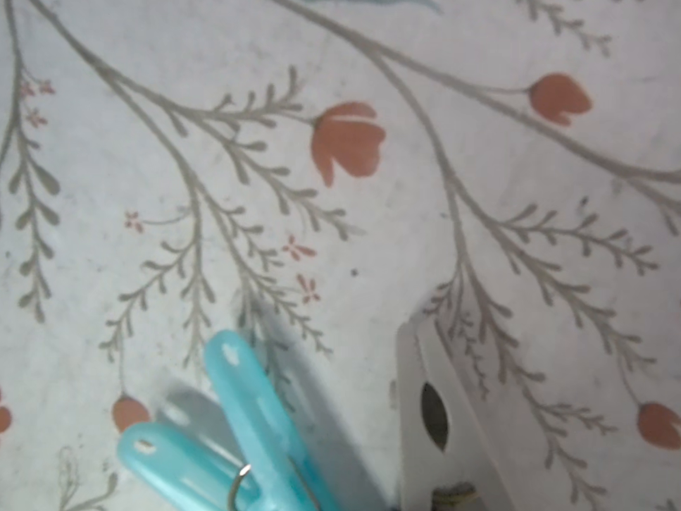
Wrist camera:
the spot at (41, 142) or the grey peg near (475, 468) nearer camera - the grey peg near (475, 468)
sensor-to-grey clothespin near (434, 426) distance - 9.3 cm
viewer distance to the spot at (665, 94) - 8.1 cm
the spot at (488, 333) depth value - 9.1 cm
